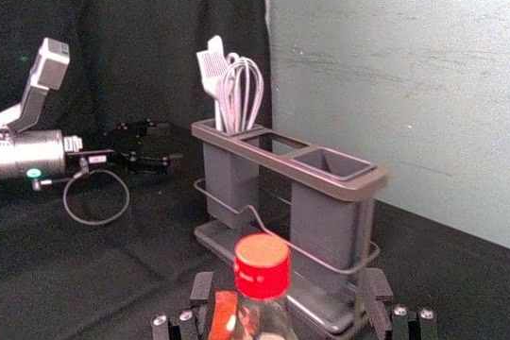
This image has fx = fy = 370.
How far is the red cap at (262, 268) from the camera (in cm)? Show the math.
Real size ≈ 3.4 cm
Endpoints: (262, 233), (262, 298)
Size in the image = 298 − 233 = 65 px
Depth = focal length × real size ÷ size in the image = 370 × 3.4 ÷ 65 = 19.4 cm
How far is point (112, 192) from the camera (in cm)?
62.1
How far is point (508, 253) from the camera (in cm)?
47.2
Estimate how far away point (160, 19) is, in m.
0.925
